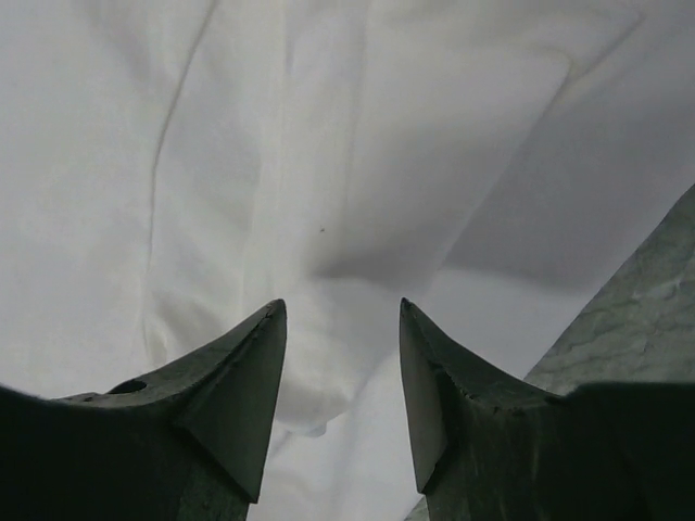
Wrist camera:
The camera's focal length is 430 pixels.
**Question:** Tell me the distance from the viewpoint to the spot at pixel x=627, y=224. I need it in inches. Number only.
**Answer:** 6.0

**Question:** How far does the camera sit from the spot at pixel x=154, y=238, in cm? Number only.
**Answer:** 19.1

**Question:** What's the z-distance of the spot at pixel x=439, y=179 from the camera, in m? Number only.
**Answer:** 0.159

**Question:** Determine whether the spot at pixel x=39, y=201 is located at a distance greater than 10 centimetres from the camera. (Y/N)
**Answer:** Y

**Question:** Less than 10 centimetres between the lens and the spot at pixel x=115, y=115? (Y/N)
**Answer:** N

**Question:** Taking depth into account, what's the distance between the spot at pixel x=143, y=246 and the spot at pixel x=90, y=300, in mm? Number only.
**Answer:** 49

